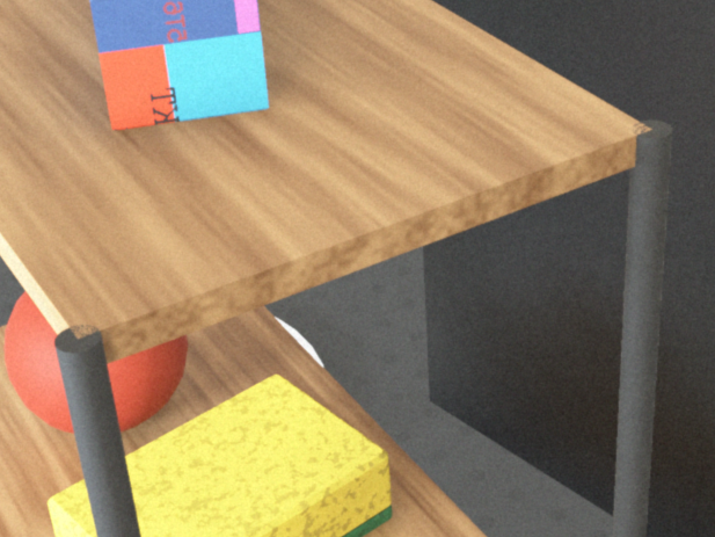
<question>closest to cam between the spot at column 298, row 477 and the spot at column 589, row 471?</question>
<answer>spot at column 298, row 477</answer>
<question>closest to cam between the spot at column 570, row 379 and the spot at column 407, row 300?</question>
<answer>spot at column 570, row 379</answer>
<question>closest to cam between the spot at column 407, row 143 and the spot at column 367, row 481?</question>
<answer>spot at column 407, row 143</answer>
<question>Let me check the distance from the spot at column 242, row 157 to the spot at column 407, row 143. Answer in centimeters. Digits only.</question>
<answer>4.3</answer>
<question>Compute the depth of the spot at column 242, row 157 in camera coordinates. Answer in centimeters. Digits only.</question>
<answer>37.7</answer>
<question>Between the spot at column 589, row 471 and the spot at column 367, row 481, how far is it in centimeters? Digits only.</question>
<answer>24.5</answer>
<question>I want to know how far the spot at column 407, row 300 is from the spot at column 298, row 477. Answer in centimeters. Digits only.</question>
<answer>53.7</answer>
